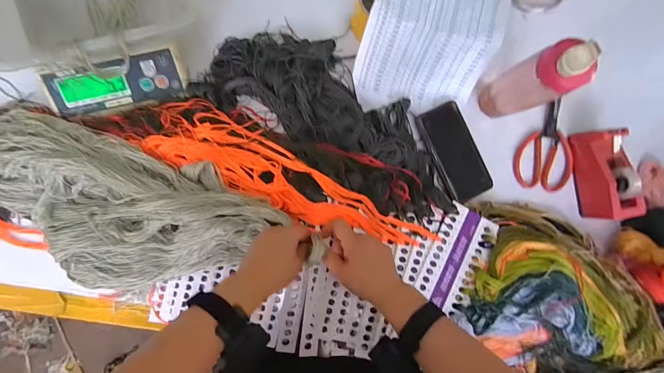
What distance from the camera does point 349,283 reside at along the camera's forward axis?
1.470 feet

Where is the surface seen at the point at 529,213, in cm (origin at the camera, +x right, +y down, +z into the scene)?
(34.6, 4.9, 61.2)

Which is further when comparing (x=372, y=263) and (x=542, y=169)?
(x=542, y=169)

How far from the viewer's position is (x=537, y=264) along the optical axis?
0.538 meters

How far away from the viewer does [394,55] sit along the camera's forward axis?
563mm

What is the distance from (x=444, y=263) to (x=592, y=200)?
11.87 inches

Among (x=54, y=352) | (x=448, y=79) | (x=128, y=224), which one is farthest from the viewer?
(x=54, y=352)

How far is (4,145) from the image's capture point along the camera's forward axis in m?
0.479

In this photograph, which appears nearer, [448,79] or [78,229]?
[78,229]

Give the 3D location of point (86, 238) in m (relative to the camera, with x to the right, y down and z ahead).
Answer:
(-0.360, 0.077, 0.494)

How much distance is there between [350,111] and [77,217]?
17.51 inches

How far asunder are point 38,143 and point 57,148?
0.091 ft

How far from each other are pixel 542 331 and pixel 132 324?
648 mm

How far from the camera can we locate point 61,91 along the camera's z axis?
49.8 cm

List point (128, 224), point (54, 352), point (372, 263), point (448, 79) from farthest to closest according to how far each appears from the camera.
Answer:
point (54, 352) → point (448, 79) → point (128, 224) → point (372, 263)

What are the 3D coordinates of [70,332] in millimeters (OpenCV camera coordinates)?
(-872, 487, 1108)

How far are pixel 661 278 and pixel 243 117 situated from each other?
0.712 metres

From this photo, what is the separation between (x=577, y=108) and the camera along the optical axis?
0.635 meters

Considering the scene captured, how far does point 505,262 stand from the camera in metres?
0.540

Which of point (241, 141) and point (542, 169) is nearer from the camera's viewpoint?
point (241, 141)

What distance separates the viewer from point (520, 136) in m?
0.629

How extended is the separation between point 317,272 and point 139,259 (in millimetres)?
270

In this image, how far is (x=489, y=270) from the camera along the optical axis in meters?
0.541
